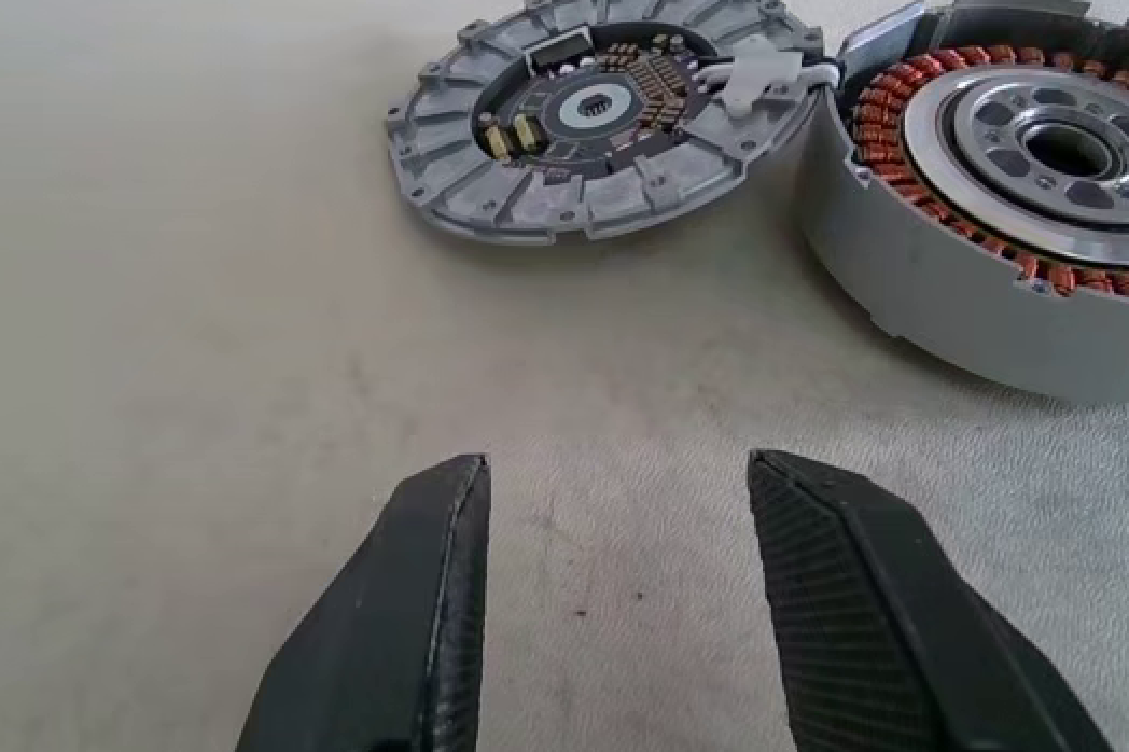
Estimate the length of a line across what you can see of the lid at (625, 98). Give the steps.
Real span: about 8.4 cm
Edges: (400, 184), (813, 28)
Span in pixels = sqrt((813 - 400)^2 + (184 - 28)^2) = 441 px
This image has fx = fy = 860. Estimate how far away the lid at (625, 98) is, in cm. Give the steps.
Distance from the camera = focal length * real span / span in pixels = 860 * 8.4 / 441 = 16.4 cm
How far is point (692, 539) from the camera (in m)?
0.127
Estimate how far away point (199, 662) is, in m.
0.115
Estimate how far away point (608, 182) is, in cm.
15.1
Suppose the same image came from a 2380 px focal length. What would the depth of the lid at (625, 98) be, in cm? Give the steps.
Distance from the camera = focal length * real span / span in pixels = 2380 * 8.4 / 441 = 45.3 cm
